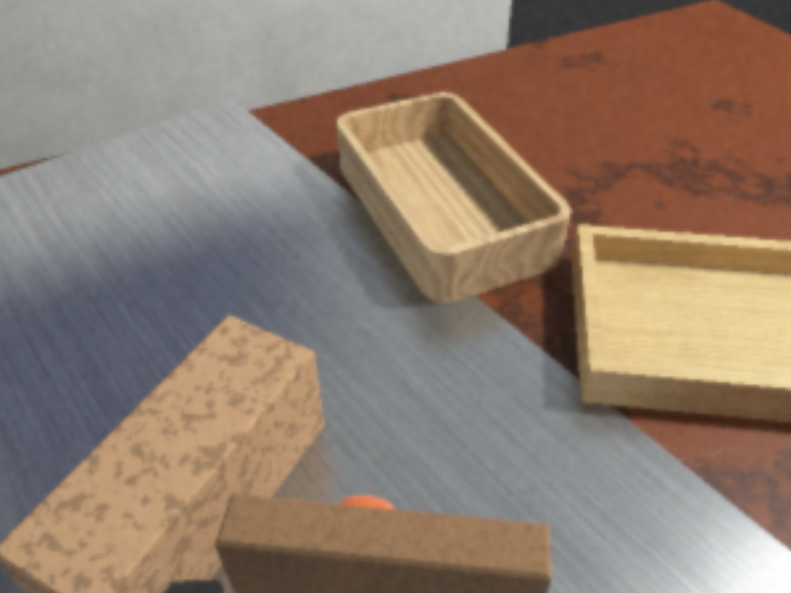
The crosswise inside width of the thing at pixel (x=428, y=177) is 5.9 cm.
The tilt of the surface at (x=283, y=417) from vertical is 0 deg.
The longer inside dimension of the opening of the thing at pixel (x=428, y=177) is 10.9 cm.
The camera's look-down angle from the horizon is 44 deg.
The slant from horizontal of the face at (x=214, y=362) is 0 deg.
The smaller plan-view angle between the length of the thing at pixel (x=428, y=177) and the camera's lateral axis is 67 deg.
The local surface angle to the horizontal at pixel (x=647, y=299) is 0 deg.
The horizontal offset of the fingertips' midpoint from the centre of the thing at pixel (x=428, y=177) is 22.0 cm.
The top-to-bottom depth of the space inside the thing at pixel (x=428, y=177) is 2.3 cm.
